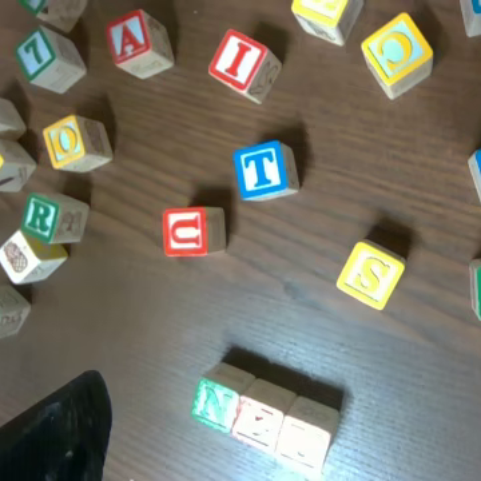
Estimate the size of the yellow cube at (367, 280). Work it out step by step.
Physical size: about 3.3 cm
Edges: (358, 300), (383, 248)
Apparent size = sqrt((383 - 358)^2 + (300 - 248)^2) = 58 px
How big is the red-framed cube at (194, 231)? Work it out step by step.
Physical size: about 4.0 cm
Edges: (163, 231), (225, 231)
Apparent size = 225 - 163 = 62 px
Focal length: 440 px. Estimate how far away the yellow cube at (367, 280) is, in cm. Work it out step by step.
Distance = focal length * physical size / apparent size = 440 * 3.3 / 58 = 25.0 cm
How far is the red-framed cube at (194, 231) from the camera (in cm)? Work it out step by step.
Distance = focal length * physical size / apparent size = 440 * 4.0 / 62 = 28.4 cm
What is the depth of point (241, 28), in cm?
29.0
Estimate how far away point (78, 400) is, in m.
0.083
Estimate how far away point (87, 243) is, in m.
0.333
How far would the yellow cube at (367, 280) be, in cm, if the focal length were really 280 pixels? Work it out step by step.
Distance = focal length * physical size / apparent size = 280 * 3.3 / 58 = 15.9 cm
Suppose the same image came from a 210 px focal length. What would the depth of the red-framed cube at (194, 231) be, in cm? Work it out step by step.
Distance = focal length * physical size / apparent size = 210 * 4.0 / 62 = 13.5 cm
